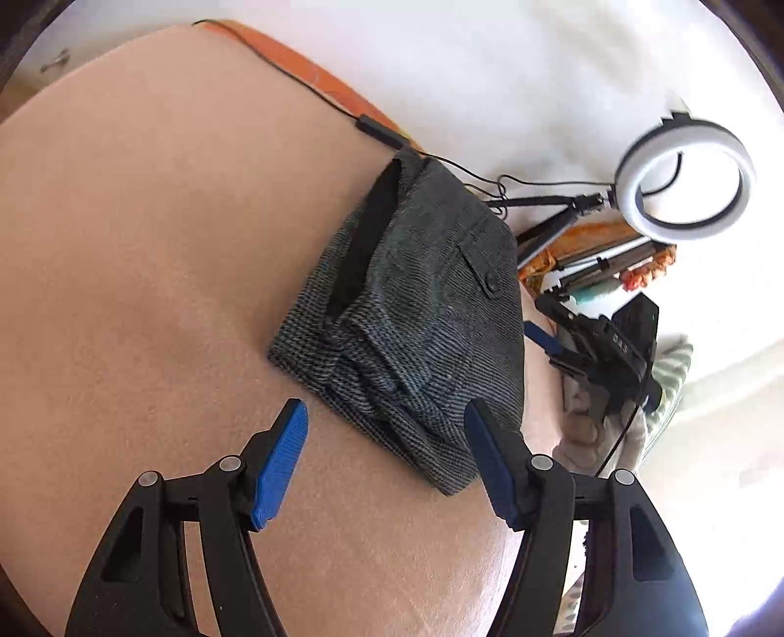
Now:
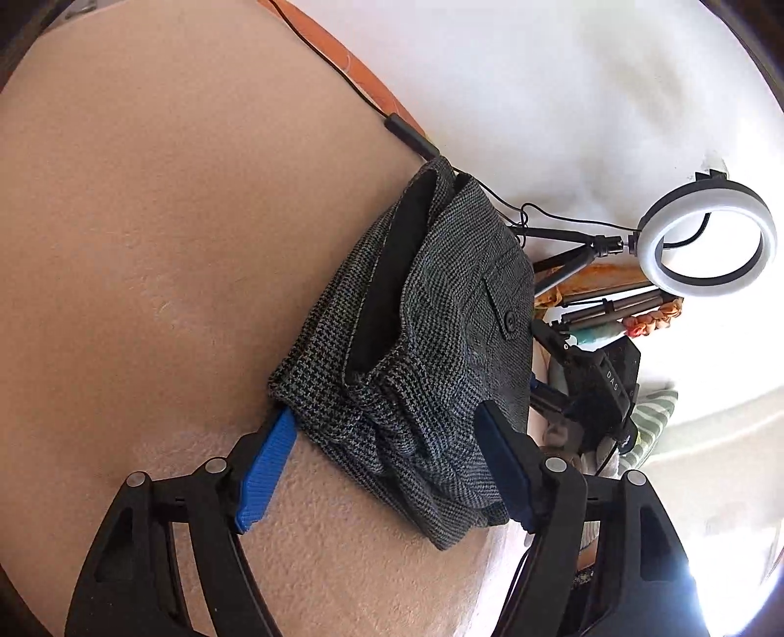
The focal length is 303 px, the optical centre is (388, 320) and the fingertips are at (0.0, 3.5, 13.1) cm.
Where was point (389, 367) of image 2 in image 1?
[355, 312]
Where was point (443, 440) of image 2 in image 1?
[421, 374]
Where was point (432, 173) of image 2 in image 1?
[397, 161]
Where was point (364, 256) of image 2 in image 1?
[339, 238]
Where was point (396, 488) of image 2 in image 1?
[392, 431]
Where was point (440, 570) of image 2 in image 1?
[452, 518]
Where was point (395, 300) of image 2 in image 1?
[365, 266]
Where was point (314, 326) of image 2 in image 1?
[298, 295]
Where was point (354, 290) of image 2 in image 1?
[331, 265]
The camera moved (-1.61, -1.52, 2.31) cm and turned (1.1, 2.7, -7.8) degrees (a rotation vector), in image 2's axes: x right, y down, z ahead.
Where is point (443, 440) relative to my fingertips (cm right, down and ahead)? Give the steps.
In image 1: (421, 374)
Lens distortion: too large to triangulate
Estimated depth ~ 11.1 cm
Right of the camera ~ 2.2 cm
Down from the camera ~ 4.7 cm
Offset = (right, down, depth) - fingertips = (2.2, 4.7, 11.1) - (0.0, 3.5, 13.1) = (2.2, 1.2, -2.0) cm
Between the fingers? maybe
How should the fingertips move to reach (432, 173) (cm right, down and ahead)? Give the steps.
In image 1: (397, 161)
Lens distortion: large, but it has little effect on this depth
Without the rotation = (397, 161) rotated by (-1.1, -2.7, 7.8) degrees = (404, 170)
Shift in x = 404 - 432 = -28 px
Pixels from centre = 404 - 388 = 16 px
Depth = (focal length * move right - pixels from centre * move ahead) / shift = (303 * (-1.61) - 16 * 2.31) / (-28) = (-487.83 - 36.96) / (-28) = -524.79 / (-28) = 18.7 cm
Right of the camera ~ 3.0 cm
Down from the camera ~ -10.0 cm
Offset = (right, down, depth) - fingertips = (3.0, -10.0, 18.7) - (0.0, 3.5, 13.1) = (3.0, -13.5, 5.6) cm
Between the fingers? no
